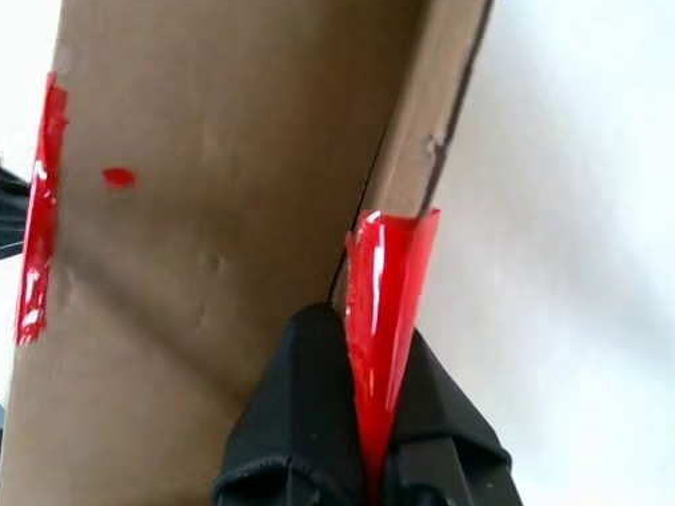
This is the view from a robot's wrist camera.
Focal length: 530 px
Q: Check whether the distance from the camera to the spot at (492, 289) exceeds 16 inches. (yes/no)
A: No.
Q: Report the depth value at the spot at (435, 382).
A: 2.6 inches.
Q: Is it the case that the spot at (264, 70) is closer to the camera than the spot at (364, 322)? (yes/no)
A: No.
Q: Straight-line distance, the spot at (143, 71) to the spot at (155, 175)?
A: 0.7 inches.
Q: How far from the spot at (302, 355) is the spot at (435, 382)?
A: 0.7 inches.
